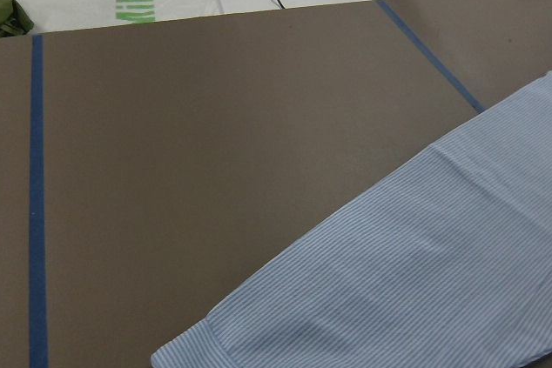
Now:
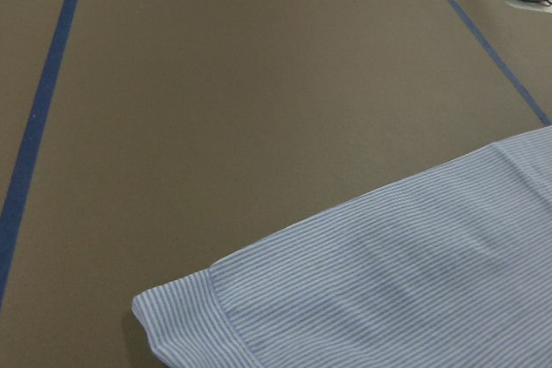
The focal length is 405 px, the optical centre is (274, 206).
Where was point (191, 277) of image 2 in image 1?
[193, 328]
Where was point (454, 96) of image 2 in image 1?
[393, 103]
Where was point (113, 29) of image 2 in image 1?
[81, 111]
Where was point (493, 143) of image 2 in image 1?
[431, 145]
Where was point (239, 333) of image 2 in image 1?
[240, 366]
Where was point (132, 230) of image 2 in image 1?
[138, 298]
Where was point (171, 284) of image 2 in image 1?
[178, 338]
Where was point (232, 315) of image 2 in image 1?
[232, 352]
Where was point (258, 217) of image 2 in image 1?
[239, 262]
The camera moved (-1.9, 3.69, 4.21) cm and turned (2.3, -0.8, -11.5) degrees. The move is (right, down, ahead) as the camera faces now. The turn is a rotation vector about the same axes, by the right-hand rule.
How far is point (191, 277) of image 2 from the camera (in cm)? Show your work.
In image 1: (193, 328)
Lens distortion: small
Without the rotation = (193, 328) rotated by (-2.3, 0.8, 11.5) degrees = (173, 327)
Shift in y = 327 - 277 = 50 px
Pixels from centre = 327 - 206 = 121 px
Depth = (focal length * move down - pixels from centre * move ahead) / shift = (405 * 3.69 - 121 * 4.21) / 50 = (1494.45 - 509.41) / 50 = 985.04 / 50 = 19.7 cm
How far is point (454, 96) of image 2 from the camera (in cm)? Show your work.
In image 1: (393, 103)
Lens distortion: small
Without the rotation = (393, 103) rotated by (-2.3, 0.8, 11.5) degrees = (415, 146)
Shift in y = 146 - 96 = 50 px
Pixels from centre = 146 - 206 = -60 px
Depth = (focal length * move down - pixels from centre * move ahead) / shift = (405 * 3.69 - (-60) * 4.21) / 50 = (1494.45 - (-252.6)) / 50 = 1747.05 / 50 = 34.9 cm
